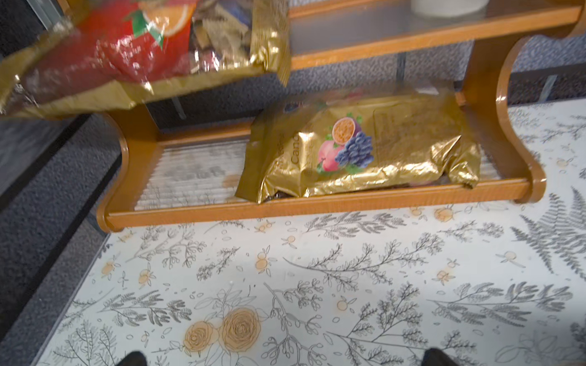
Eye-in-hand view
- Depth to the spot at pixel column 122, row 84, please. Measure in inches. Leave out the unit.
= 9
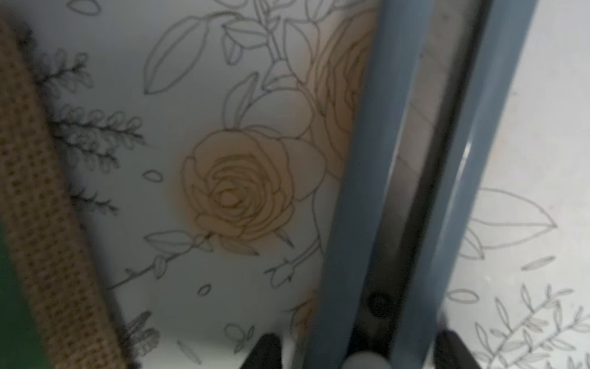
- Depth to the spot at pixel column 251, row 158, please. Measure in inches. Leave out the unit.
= 4
